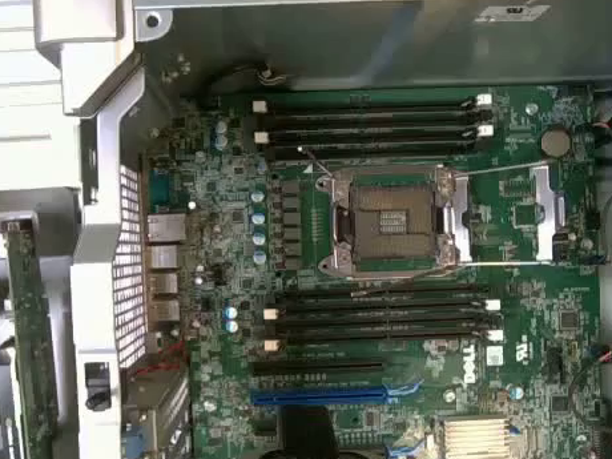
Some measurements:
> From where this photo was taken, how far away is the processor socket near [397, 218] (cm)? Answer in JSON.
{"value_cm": 36.4}
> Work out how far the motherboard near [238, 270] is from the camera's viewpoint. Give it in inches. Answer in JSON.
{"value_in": 14.0}
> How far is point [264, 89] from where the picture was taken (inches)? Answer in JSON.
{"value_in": 14.1}
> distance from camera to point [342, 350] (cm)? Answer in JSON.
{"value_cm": 35.8}
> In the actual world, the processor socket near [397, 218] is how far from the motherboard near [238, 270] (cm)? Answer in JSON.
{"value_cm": 11.3}
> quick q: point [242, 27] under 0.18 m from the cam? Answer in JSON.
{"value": false}
